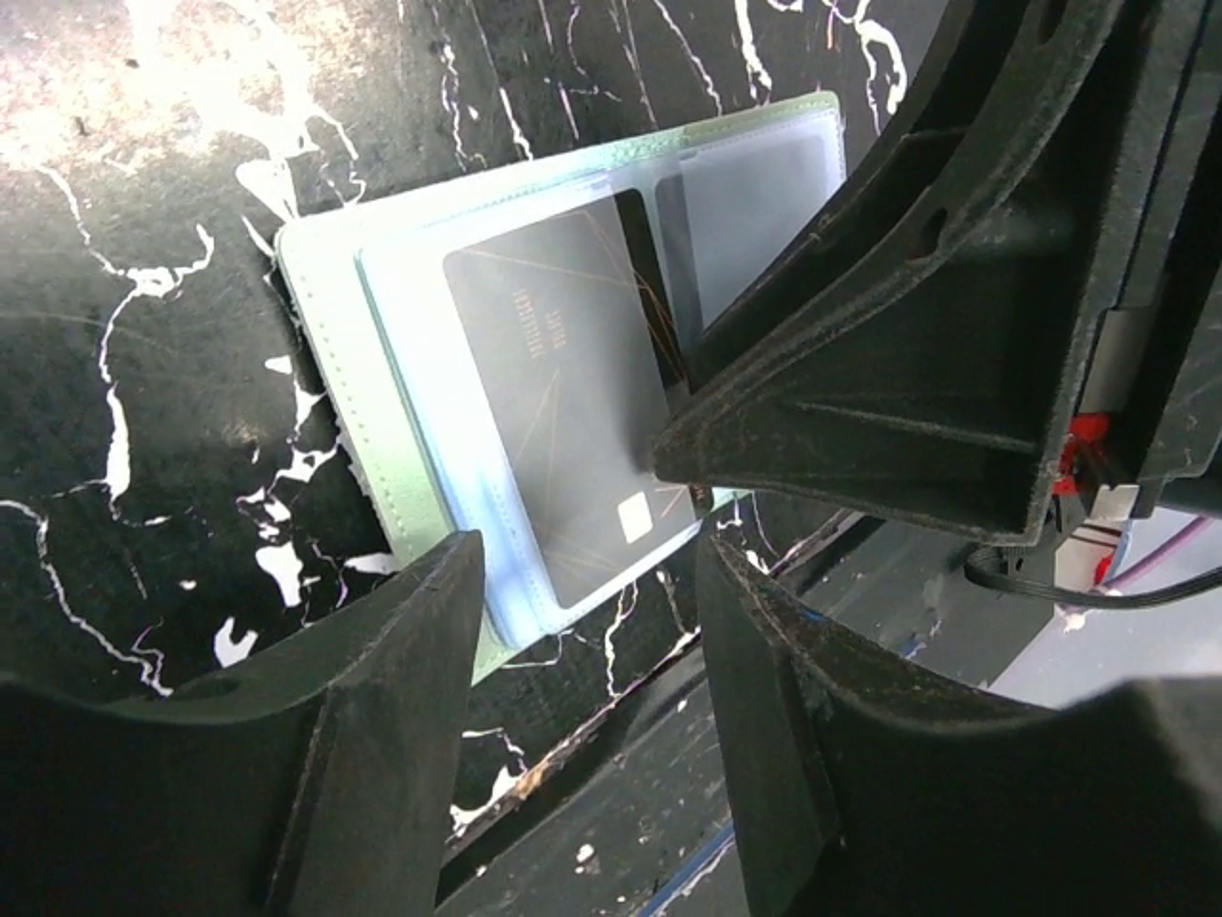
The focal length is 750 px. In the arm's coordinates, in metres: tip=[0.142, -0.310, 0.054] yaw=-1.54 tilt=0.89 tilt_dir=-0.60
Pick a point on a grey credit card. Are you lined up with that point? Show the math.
Grey credit card: pixel (558, 295)
Spot straight below the gripper: (515, 524)
Error right in the picture: about 0.011 m
Error up in the picture: about 0.052 m
Picture right, in the arm's axes = (cos(yaw), sin(yaw)) = (cos(-1.54), sin(-1.54)) = (0.031, -1.000)
Picture up, in the arm's axes = (-sin(yaw), cos(yaw)) = (1.000, 0.031)
Move = error right * picture right + error up * picture up = 0.011 * (0.031, -1.000) + 0.052 * (1.000, 0.031) = (0.052, -0.009) m
New position = tip + move = (0.142, -0.310) + (0.052, -0.009) = (0.194, -0.319) m
Distance to move = sqrt(0.052^2 + (-0.009)^2) = 0.053 m
Lined up (within 0.02 m)? 0.053 >= 0.02, so no
